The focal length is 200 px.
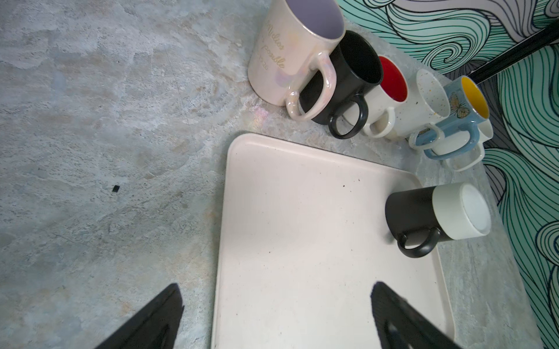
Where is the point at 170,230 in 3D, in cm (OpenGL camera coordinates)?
(-10.7, -4.8, -20.0)

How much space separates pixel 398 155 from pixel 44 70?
52.6 cm

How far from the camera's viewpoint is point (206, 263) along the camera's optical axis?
205mm

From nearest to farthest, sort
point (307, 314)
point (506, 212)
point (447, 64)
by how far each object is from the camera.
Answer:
point (307, 314) < point (506, 212) < point (447, 64)

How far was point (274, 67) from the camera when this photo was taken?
0.241 meters

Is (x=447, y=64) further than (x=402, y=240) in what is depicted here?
Yes

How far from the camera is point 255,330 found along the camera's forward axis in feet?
0.670

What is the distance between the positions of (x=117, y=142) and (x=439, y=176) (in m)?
0.593

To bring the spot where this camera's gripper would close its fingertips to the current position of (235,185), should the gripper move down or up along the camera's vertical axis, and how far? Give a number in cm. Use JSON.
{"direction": "up", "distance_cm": 4.5}

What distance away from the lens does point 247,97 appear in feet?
0.933

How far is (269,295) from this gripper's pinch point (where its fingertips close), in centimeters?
14.4

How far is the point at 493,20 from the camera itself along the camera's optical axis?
517 millimetres

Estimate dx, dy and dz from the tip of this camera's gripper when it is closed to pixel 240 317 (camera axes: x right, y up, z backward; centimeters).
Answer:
(-3.5, -8.1, -10.7)

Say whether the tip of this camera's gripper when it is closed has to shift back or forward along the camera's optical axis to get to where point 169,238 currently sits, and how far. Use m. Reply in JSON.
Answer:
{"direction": "forward", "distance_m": 0.104}

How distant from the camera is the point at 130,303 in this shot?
6.78 inches

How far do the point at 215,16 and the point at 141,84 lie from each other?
0.163 metres

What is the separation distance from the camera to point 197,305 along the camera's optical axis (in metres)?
0.192

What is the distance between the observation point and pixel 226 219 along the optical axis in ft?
0.730

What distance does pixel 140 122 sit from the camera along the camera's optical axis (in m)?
0.216

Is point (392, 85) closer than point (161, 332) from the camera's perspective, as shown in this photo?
No

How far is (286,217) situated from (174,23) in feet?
0.950

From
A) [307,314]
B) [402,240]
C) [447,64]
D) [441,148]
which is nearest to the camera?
[307,314]

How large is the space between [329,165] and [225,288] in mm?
215

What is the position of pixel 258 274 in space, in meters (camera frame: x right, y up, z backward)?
(-0.019, -0.100, -0.221)

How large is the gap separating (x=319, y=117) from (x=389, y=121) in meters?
0.108

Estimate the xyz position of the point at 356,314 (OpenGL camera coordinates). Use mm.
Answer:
(106, -166, -259)

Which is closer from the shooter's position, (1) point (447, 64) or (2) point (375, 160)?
(2) point (375, 160)
